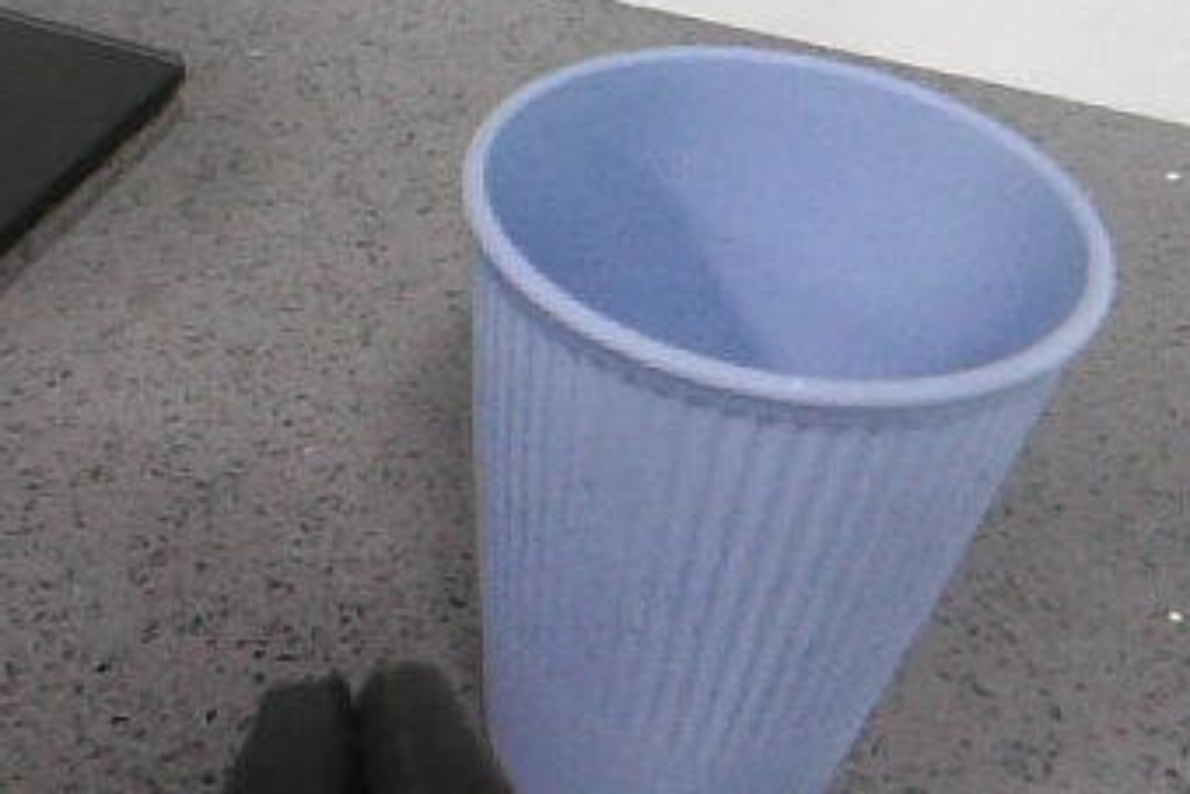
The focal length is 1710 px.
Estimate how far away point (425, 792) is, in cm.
9.0
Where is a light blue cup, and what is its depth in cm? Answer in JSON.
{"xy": [792, 295], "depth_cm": 27.1}
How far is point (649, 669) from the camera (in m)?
0.234
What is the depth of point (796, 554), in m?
0.214
